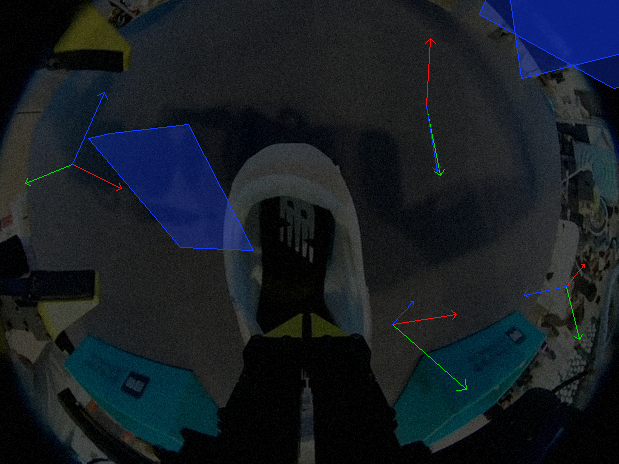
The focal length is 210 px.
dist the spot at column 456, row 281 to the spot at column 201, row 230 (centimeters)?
approx. 34.1 cm
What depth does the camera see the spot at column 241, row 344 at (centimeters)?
approx. 24.0 cm
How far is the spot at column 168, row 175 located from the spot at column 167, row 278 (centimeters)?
approx. 12.4 cm
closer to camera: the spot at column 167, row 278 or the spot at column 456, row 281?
the spot at column 167, row 278
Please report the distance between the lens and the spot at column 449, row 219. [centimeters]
approx. 21.1 cm
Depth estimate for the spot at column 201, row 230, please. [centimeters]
approx. 19.4 cm
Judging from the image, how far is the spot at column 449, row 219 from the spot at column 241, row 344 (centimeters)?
approx. 31.6 cm
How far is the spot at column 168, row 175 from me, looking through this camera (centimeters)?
approx. 17.4 cm
